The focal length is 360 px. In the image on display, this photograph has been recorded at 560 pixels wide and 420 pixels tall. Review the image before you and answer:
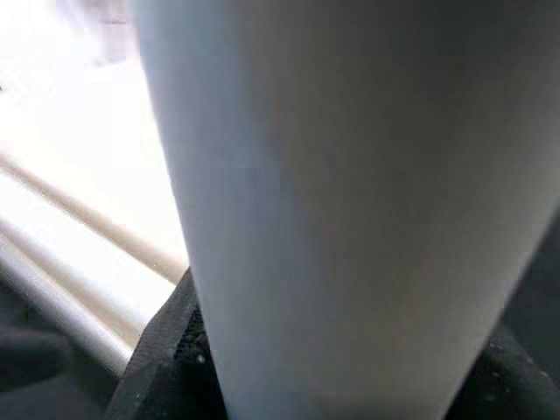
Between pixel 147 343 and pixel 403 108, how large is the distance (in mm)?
55

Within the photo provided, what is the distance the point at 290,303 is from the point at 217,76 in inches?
1.23

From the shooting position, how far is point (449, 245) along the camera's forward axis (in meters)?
0.045

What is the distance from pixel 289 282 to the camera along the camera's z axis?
0.048 metres

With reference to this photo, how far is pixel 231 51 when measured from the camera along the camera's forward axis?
39mm

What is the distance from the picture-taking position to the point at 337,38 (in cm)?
3.5

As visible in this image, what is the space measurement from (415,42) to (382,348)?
0.135 feet

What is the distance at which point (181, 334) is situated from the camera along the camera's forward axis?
60mm

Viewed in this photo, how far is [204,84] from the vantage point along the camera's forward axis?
0.137 feet

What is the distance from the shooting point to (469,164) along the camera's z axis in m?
0.040

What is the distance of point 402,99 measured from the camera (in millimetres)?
37

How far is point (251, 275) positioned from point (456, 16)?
3.8 centimetres

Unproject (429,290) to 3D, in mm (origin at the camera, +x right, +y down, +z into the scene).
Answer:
(20, 11, 48)

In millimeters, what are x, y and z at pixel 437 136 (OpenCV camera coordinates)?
(17, -7, 38)

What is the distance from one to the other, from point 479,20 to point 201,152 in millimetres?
33

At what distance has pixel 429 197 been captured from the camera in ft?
0.134

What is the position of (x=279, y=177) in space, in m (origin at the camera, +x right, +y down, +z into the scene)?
(0.000, -0.003, 0.042)
